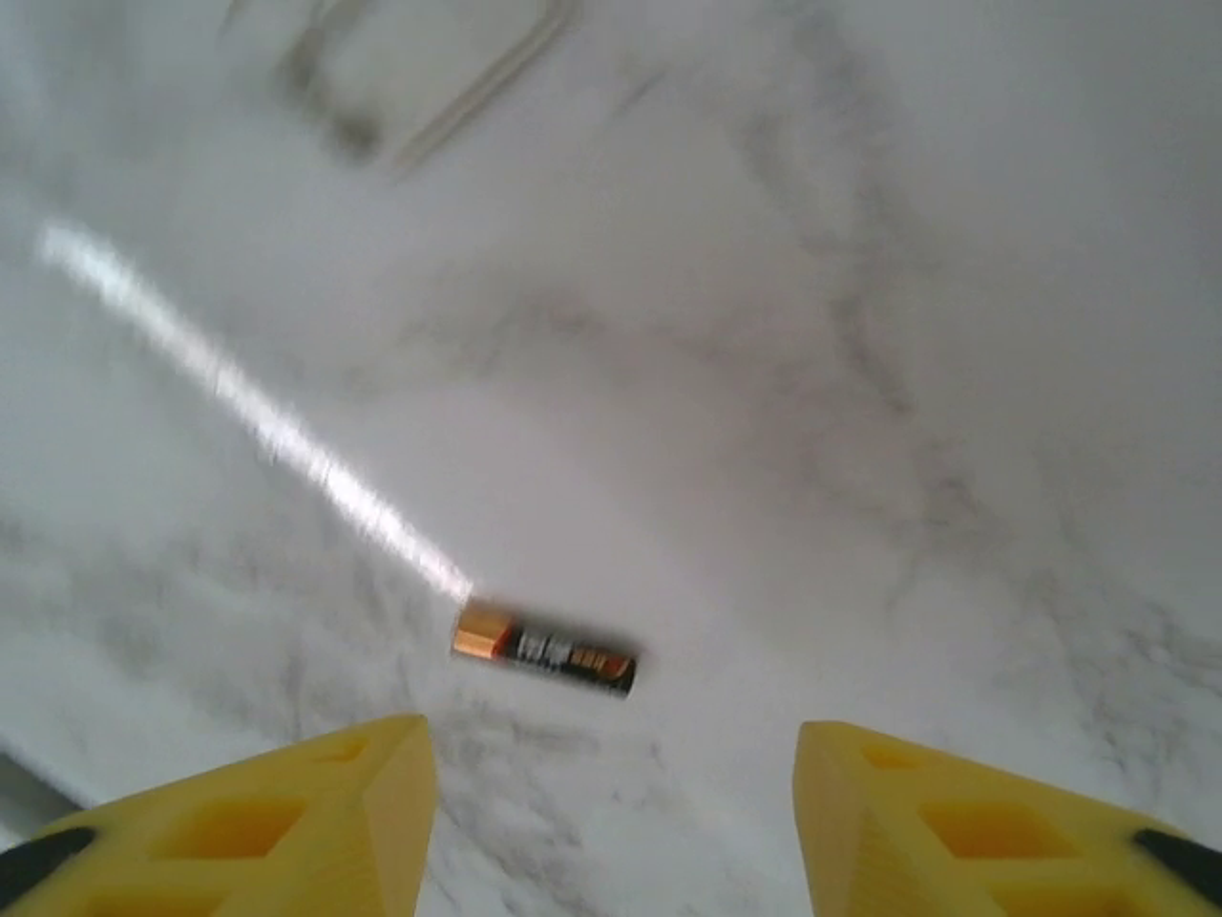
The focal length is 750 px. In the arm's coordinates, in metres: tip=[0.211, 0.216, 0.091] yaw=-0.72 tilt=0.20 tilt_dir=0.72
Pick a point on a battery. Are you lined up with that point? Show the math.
Battery: pixel (545, 656)
Where the gripper would land: (607, 539)
Error right in the picture ≈ -0.014 m
Error up in the picture ≈ -0.025 m
Picture right, in the arm's axes = (cos(yaw), sin(yaw)) = (cos(-0.72), sin(-0.72)) = (0.752, -0.659)
Picture up, in the arm's axes = (-sin(yaw), cos(yaw)) = (0.659, 0.752)
Move = error right * picture right + error up * picture up = -0.014 * (0.752, -0.659) + (-0.025) * (0.659, 0.752) = (-0.027, -0.010) m
New position = tip + move = (0.211, 0.216) + (-0.027, -0.010) = (0.184, 0.206) m
Length of the move = sqrt((-0.027)^2 + (-0.010)^2) = 0.029 m
Lined up (within 0.02 m)? 0.029 >= 0.02, so no
